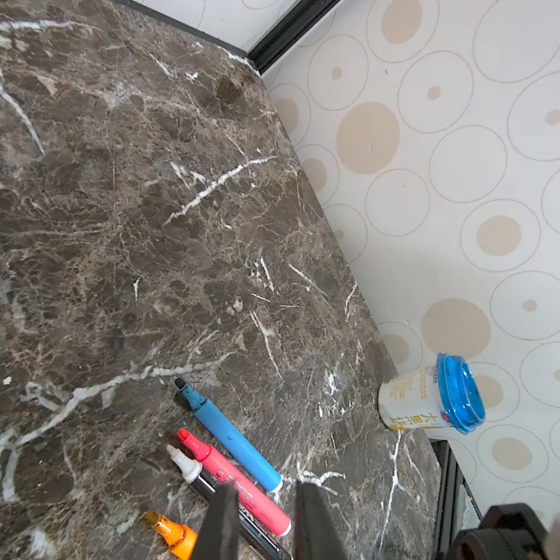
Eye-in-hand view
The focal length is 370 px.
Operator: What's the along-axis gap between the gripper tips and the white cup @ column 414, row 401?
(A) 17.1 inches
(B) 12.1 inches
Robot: (B) 12.1 inches
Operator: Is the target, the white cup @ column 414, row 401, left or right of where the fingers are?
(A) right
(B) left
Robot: (A) right
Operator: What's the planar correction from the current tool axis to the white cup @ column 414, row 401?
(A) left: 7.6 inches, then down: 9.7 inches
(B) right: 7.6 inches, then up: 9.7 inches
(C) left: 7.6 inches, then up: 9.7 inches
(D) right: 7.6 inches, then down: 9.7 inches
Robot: (D) right: 7.6 inches, then down: 9.7 inches
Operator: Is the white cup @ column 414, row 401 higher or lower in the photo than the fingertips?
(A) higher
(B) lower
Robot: (A) higher
